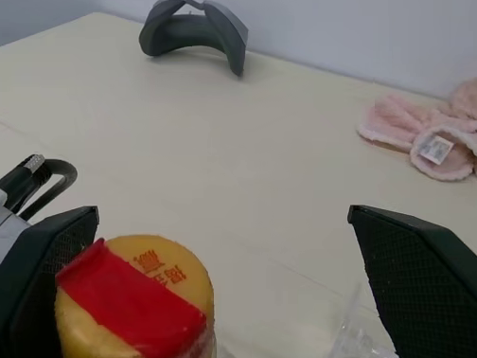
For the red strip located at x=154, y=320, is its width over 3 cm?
No
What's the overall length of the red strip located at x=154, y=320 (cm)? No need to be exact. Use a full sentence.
The span of the red strip located at x=154, y=320 along its longest direction is 3 cm.
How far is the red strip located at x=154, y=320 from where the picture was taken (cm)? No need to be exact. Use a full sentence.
The red strip located at x=154, y=320 lies at roughly 6 cm from the camera.
